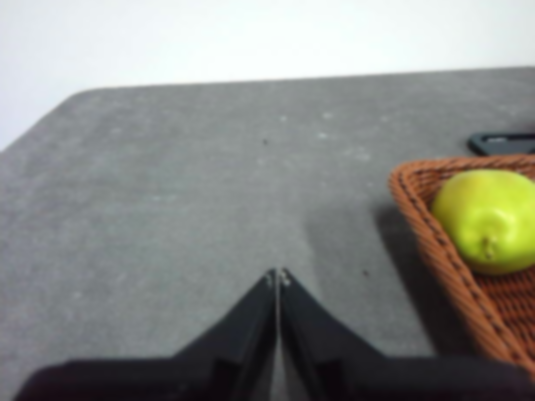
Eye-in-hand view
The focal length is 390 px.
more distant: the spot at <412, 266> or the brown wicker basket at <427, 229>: spot at <412, 266>
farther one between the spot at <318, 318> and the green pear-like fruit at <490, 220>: green pear-like fruit at <490, 220>
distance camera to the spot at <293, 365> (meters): 0.097
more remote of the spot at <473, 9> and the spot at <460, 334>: spot at <473, 9>
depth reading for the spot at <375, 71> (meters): 0.731
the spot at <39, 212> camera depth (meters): 0.394
